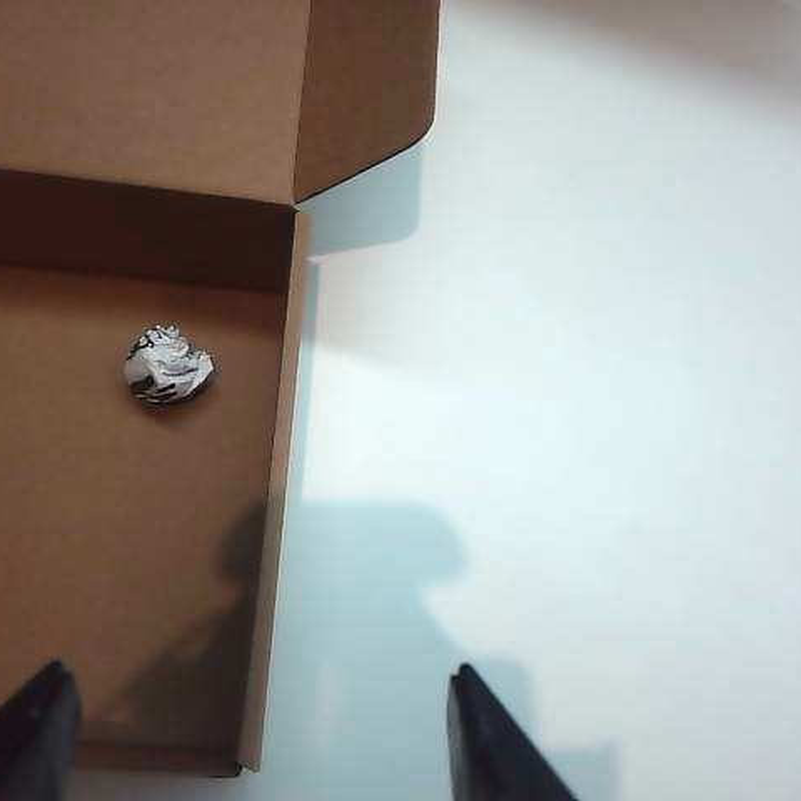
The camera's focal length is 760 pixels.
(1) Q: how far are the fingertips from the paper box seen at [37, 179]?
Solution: Looks like 234 mm.
